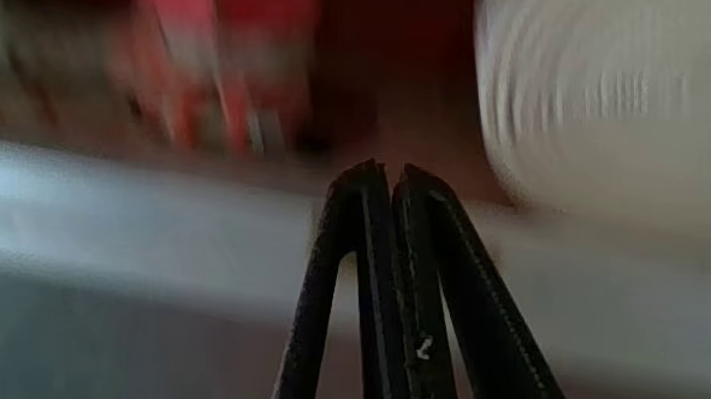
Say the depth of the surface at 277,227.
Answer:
It's about 15.0 inches away.
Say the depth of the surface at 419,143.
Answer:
It's about 17.0 inches away.
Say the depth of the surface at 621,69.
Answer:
It's about 13.9 inches away.
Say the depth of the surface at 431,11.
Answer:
It's about 18.7 inches away.
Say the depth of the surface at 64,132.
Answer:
It's about 15.8 inches away.
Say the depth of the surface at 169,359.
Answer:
It's about 18.1 inches away.
